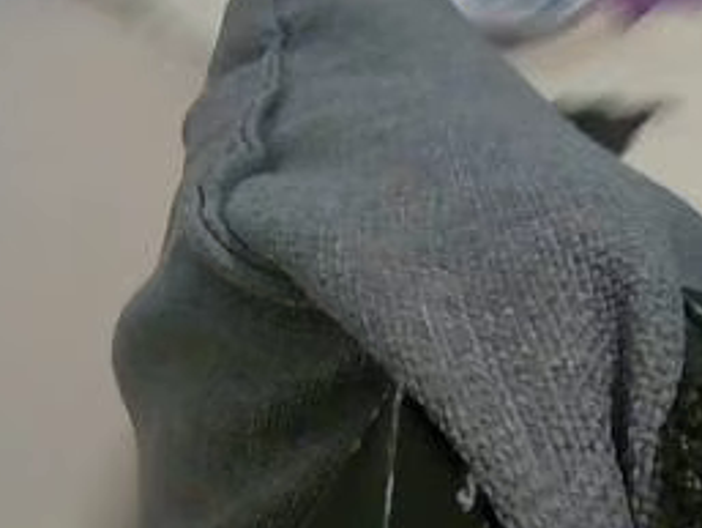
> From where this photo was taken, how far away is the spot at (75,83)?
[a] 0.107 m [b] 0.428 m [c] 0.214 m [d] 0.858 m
d
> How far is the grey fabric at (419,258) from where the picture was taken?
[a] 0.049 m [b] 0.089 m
b
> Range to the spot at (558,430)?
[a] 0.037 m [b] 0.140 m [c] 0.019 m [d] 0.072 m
d
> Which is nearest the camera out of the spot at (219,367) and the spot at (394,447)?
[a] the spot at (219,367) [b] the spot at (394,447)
b
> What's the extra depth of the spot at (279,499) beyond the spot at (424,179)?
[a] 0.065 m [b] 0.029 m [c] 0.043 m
b
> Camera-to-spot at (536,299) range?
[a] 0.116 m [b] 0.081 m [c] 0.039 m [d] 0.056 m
b
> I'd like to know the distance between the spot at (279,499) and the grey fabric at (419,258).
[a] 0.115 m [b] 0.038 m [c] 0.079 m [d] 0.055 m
d
